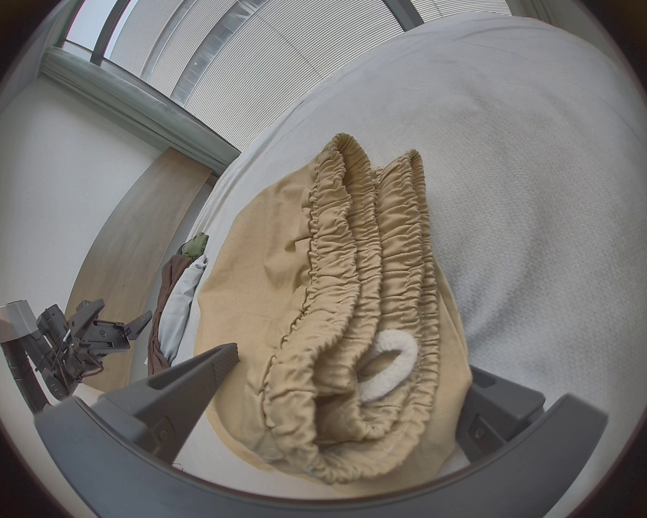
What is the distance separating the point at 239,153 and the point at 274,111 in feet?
1.23

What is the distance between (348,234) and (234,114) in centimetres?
135.3

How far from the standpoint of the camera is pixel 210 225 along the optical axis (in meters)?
0.54

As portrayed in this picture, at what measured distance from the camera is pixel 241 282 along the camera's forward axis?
0.15 meters

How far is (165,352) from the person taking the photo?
12.58 inches

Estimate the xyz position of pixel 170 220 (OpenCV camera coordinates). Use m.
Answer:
(-0.899, -0.224, 0.836)

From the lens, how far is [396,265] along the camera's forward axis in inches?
2.99

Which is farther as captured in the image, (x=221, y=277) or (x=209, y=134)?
(x=209, y=134)

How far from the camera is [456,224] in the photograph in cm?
8.1

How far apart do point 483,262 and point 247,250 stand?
17.2cm

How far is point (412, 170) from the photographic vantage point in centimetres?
8.5

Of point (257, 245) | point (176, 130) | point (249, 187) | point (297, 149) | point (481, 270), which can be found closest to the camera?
point (481, 270)

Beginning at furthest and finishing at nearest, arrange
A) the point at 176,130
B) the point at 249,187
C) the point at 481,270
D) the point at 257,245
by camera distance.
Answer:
the point at 176,130 → the point at 249,187 → the point at 257,245 → the point at 481,270

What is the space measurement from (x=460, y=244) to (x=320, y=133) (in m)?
0.28

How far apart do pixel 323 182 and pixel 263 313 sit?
0.303 ft

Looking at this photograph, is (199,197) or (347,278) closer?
(347,278)

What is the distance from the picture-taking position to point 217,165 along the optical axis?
3.574ft

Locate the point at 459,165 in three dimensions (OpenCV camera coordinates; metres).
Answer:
(0.086, -0.058, 0.088)

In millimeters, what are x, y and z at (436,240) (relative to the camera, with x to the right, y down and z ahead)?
(60, -10, 86)

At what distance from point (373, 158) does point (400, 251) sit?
0.359 feet

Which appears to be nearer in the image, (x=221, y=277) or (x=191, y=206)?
(x=221, y=277)

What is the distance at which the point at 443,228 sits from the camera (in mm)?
85

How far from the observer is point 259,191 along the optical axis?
322 millimetres
